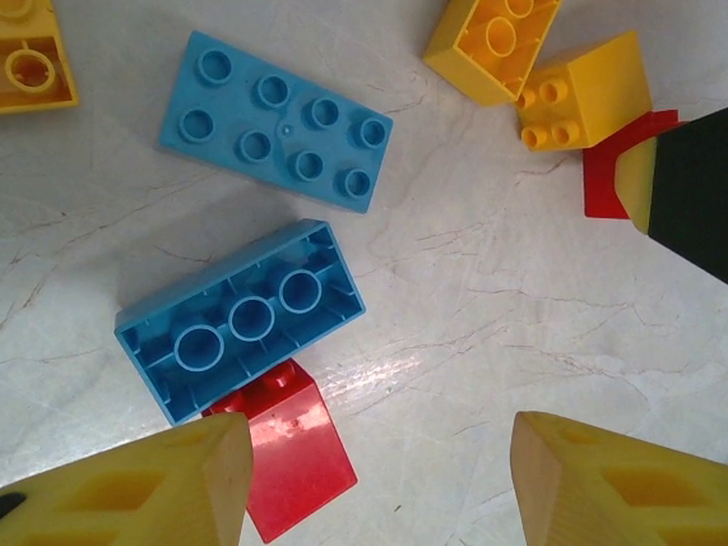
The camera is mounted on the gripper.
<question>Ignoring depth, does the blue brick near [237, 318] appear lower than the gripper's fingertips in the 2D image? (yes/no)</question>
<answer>no</answer>
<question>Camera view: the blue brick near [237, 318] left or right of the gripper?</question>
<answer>left</answer>
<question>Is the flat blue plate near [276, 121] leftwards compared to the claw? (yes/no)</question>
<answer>yes</answer>
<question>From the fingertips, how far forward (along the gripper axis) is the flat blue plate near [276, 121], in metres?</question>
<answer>0.076m</answer>
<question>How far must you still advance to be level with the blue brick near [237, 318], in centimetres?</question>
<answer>5.4cm</answer>
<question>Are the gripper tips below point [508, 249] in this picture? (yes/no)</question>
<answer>yes</answer>
